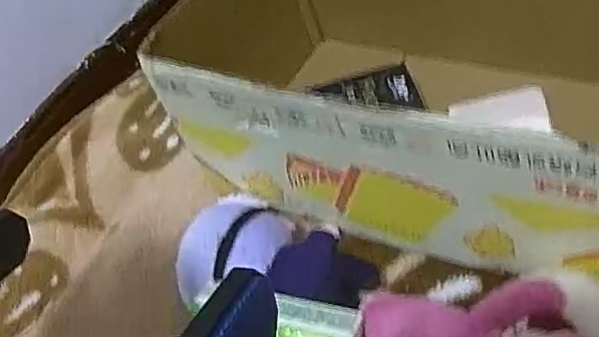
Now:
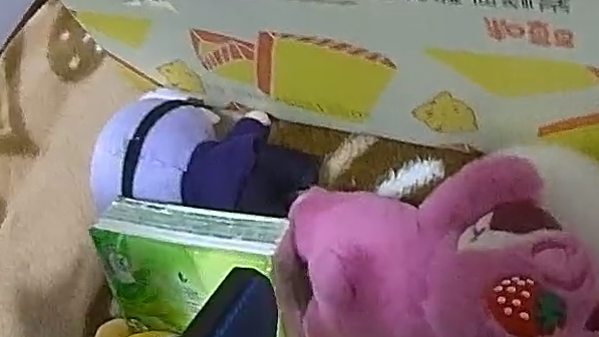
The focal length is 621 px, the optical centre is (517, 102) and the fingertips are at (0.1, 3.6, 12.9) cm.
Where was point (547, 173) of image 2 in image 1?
[569, 292]
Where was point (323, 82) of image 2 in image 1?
[394, 209]
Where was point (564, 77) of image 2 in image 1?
[586, 222]
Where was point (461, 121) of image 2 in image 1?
[501, 249]
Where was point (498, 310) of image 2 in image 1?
out of view
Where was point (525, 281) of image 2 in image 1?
out of view
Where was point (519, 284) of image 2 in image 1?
out of view
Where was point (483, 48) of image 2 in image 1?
[529, 197]
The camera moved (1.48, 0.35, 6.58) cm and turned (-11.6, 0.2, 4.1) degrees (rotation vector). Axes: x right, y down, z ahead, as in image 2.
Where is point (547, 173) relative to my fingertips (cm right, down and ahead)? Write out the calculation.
Same point in image 1: (569, 292)
Lens distortion: too large to triangulate
Depth by eye ≈ 19.8 cm
Right of the camera = (x - centre x) * depth / focal length = (547 - 517) * 19.8 / 621 = 1.0 cm
Down from the camera = (y - centre y) * depth / focal length = (173 - 102) * 19.8 / 621 = 2.3 cm
Offset = (right, down, depth) - fingertips = (1.0, 2.3, 19.8) - (0.1, 3.6, 12.9) = (0.9, -1.3, 6.9) cm
Between the fingers? no
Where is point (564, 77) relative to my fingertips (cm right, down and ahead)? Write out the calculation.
Same point in image 1: (586, 222)
Lens distortion: too large to triangulate
Depth by eye ≈ 18.4 cm
Right of the camera = (x - centre x) * depth / focal length = (564 - 517) * 18.4 / 621 = 1.4 cm
Down from the camera = (y - centre y) * depth / focal length = (77 - 102) * 18.4 / 621 = -0.7 cm
Offset = (right, down, depth) - fingertips = (1.4, -0.7, 18.4) - (0.1, 3.6, 12.9) = (1.3, -4.3, 5.5) cm
Between the fingers? no
